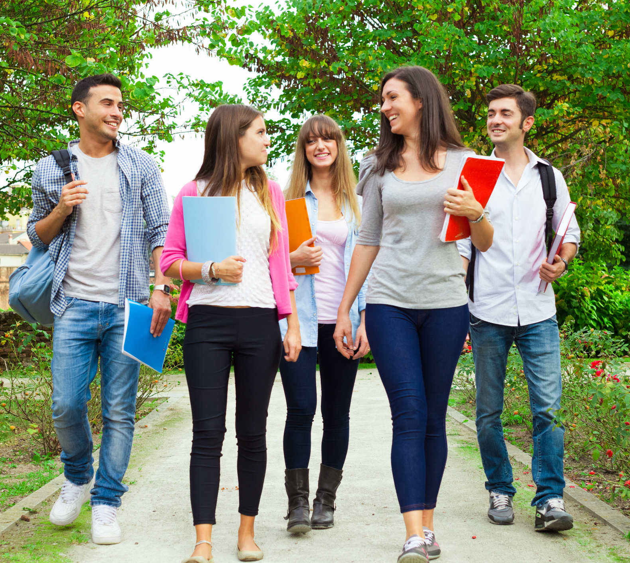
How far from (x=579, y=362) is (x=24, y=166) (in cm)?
1224

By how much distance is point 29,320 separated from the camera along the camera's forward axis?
4.49 metres

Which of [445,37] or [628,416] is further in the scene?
[445,37]

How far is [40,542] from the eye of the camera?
4053mm

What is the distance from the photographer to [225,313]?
3608 millimetres

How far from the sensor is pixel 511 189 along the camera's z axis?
439 cm

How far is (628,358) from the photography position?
49.0 ft

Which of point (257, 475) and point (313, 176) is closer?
point (257, 475)

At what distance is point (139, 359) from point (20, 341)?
13.7 metres

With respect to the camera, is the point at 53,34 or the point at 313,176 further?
the point at 53,34

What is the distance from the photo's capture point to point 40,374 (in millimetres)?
7392

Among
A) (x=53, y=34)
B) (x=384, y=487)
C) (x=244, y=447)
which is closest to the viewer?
(x=244, y=447)

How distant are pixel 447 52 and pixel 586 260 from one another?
5.57m

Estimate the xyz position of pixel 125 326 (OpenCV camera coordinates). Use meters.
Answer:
(-0.94, 0.22, 4.01)

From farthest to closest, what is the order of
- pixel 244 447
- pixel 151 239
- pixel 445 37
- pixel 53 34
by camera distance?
pixel 445 37, pixel 53 34, pixel 151 239, pixel 244 447

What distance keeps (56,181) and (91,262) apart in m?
0.47

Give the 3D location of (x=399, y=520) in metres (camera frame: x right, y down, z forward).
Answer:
(0.47, 1.33, 4.49)

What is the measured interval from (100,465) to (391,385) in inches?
64.3

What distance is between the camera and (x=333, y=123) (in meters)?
4.54

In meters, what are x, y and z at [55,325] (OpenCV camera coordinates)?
(-1.35, 0.23, 4.19)

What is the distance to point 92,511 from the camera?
424 centimetres

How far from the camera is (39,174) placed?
14.0 ft

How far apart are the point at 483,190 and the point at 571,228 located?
0.99 meters
